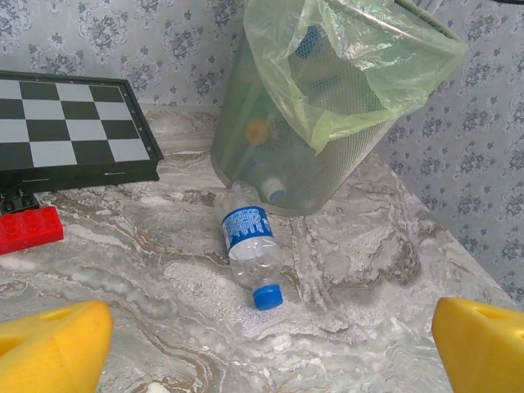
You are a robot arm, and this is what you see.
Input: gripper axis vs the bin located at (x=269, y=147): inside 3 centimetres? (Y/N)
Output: N.
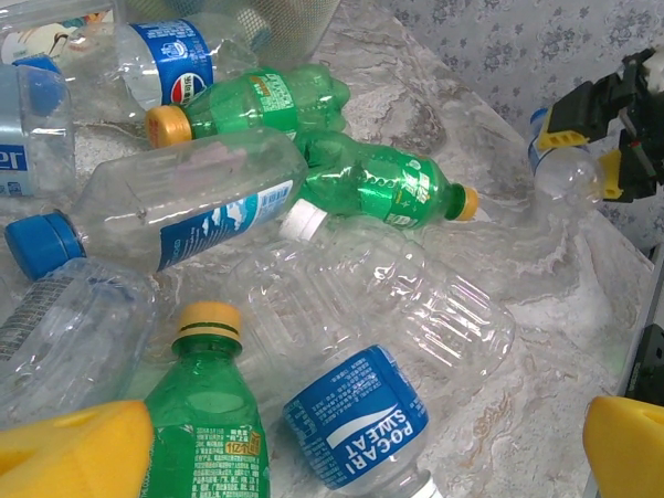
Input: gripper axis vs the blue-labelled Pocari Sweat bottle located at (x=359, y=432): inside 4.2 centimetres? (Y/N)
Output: N.
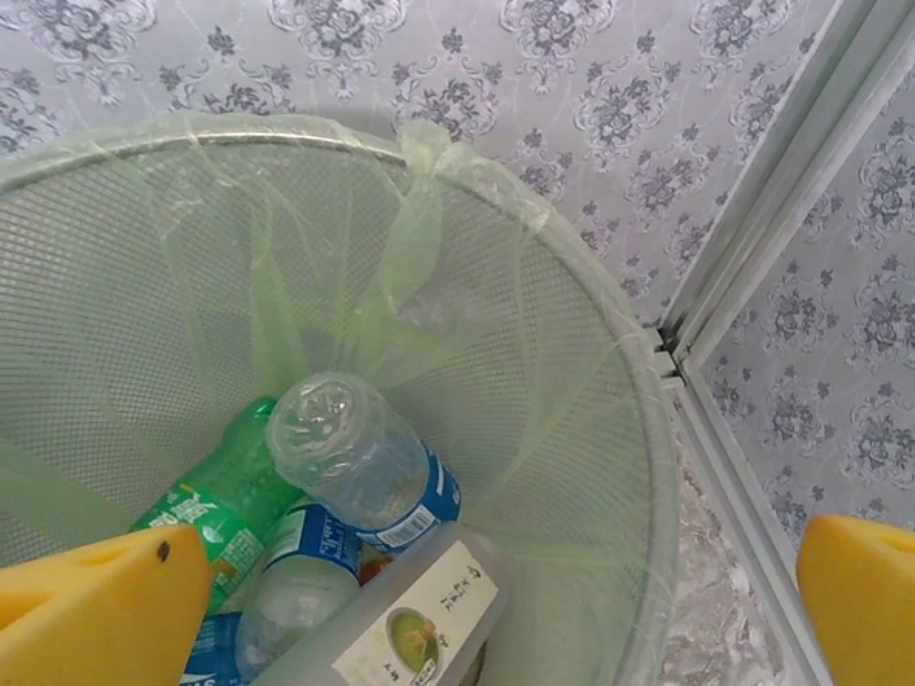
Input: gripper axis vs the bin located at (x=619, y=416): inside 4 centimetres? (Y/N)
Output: N.
